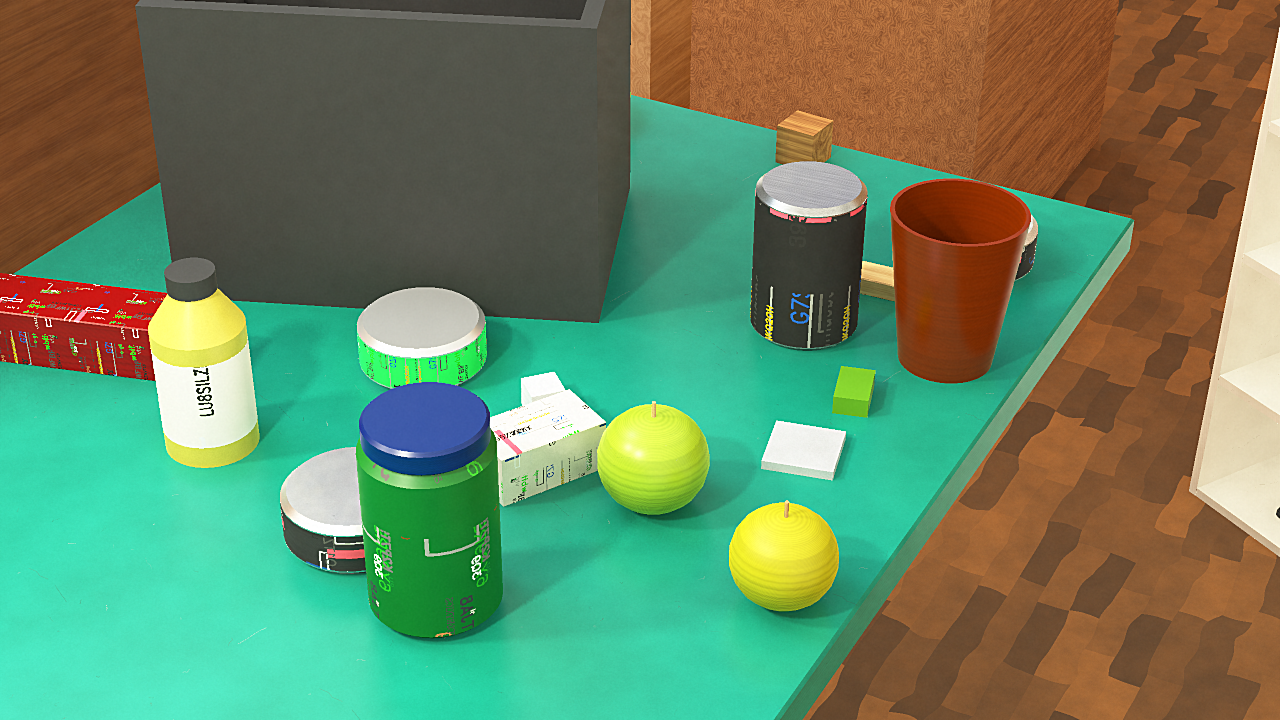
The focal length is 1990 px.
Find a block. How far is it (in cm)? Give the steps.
Position in the image: (804, 138)
Edge pixels: (777, 136), (831, 139)
Size in pixels = sqrt((831 - 777)^2 + (139 - 136)^2) = 54 px
Real size ≈ 4.3 cm
Depth = focal length * real size / size in pixels = 1990 * 4.3 / 54 = 158.5 cm
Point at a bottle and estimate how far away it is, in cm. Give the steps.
Position in the image: (202, 369)
Edge pixels: (187, 258), (217, 466)
Size in pixels = sqrt((217 - 187)^2 + (466 - 258)^2) = 210 px
Real size ≈ 13.3 cm
Depth = focal length * real size / size in pixels = 1990 * 13.3 / 210 = 126.0 cm
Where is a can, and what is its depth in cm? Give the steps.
Position in the image: (807, 255)
Edge pixels: (799, 349), (813, 162)
Size in pixels = sqrt((813 - 799)^2 + (349 - 162)^2) = 188 px
Real size ≈ 12.6 cm
Depth = focal length * real size / size in pixels = 1990 * 12.6 / 188 = 133.4 cm
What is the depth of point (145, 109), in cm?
177.8
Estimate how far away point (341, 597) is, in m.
1.133
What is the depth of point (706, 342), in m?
1.360
